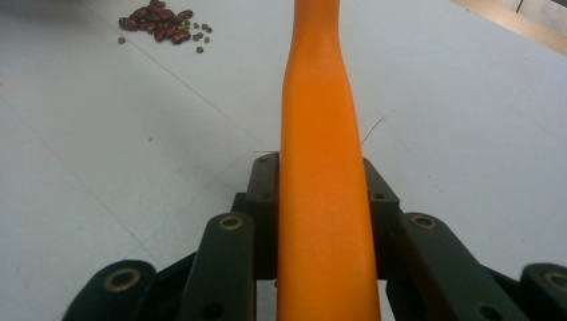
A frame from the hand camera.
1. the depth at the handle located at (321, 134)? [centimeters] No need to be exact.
Roughly 8 cm
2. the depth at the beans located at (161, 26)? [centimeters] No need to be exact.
Roughly 24 cm
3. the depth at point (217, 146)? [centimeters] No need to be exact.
Roughly 19 cm
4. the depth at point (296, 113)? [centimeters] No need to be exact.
Roughly 9 cm
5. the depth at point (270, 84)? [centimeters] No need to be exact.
Roughly 22 cm
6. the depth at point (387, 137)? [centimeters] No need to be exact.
Roughly 21 cm
